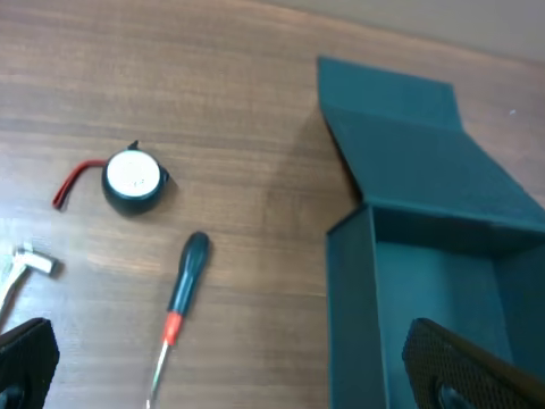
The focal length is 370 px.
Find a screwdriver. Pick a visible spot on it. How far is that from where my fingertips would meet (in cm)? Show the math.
Where the fingertips would meet: pixel (229, 336), depth ≈ 9.5 cm
Screwdriver: pixel (195, 250), depth ≈ 32.5 cm
Forward = object depth − fingertip depth = 32.5 − 9.5 = 23.0 cm
Right of the fingertips ≈ -3.2 cm
Down from the fingertips ≈ 0.5 cm
Distance = √(forward² + right² + down²) = √(23.0² + (-3.2)² + 0.5²) = 23.2 cm
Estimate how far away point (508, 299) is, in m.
0.378
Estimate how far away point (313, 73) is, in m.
0.462
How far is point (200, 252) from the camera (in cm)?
32.5
